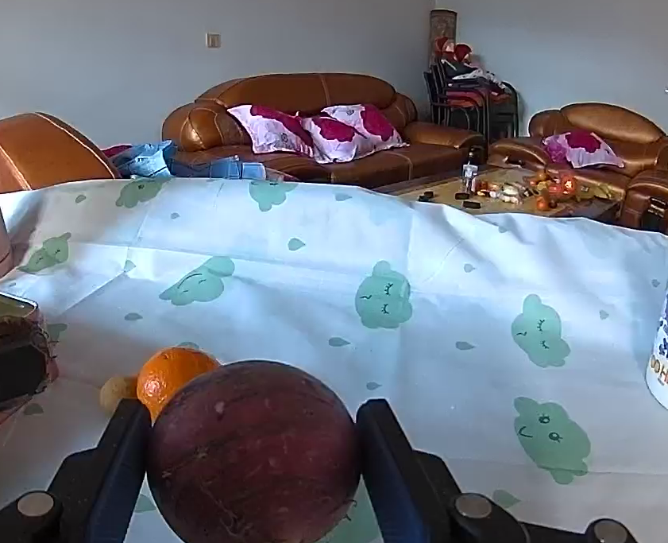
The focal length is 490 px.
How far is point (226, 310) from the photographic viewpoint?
34.8cm

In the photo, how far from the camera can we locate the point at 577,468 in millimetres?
213

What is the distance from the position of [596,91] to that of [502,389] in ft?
13.511

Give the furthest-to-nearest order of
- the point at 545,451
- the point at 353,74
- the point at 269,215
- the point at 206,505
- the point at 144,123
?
the point at 353,74 → the point at 144,123 → the point at 269,215 → the point at 545,451 → the point at 206,505

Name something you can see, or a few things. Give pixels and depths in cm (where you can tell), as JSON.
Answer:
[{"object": "dark red round root", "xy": [253, 456], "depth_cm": 9.2}, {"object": "small yellowish fruit", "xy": [118, 390]}]

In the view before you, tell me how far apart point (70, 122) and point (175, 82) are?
2.276ft

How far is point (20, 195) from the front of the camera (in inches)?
18.40

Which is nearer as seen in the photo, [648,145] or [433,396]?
[433,396]

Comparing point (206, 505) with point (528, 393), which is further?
point (528, 393)

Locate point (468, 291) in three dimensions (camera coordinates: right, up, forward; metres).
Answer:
(0.102, -0.014, 0.361)

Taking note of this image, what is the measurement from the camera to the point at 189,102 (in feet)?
8.944

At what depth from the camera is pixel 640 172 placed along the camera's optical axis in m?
2.833

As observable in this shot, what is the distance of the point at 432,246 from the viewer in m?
0.379

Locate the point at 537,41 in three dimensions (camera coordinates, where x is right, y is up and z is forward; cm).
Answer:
(184.6, 197.0, 366.8)

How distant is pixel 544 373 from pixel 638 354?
0.304 feet

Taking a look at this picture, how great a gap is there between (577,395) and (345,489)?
22.7 centimetres

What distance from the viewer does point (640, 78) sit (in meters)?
3.149

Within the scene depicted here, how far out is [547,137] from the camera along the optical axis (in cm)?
342.1
